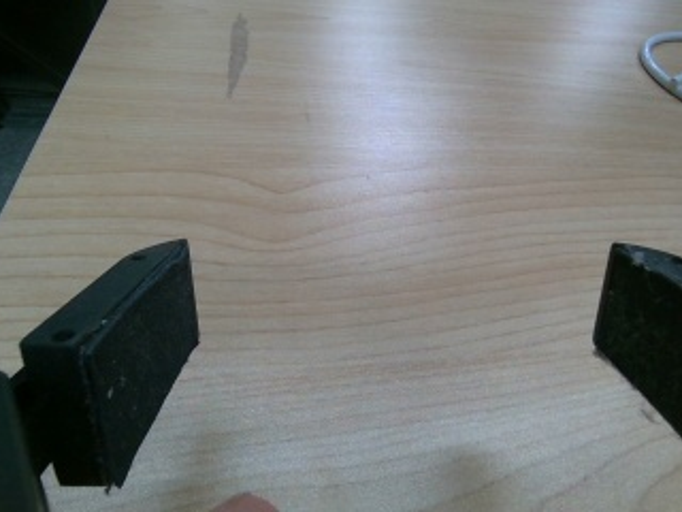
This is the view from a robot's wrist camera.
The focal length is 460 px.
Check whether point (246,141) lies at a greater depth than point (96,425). yes
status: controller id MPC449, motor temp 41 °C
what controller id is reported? The controller id is MPC449.
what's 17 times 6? It's 102
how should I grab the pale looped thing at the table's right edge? Pinch it gently on the curved part and lift slowly in case the rest of it is attached to something out of view.
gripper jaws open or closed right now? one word Open
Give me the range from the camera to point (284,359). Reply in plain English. Somewhere near 12.9 centimeters.
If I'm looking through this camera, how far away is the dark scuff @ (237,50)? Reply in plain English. I'd say 24.1 centimeters.
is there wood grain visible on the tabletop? Yes, wavy grain lines
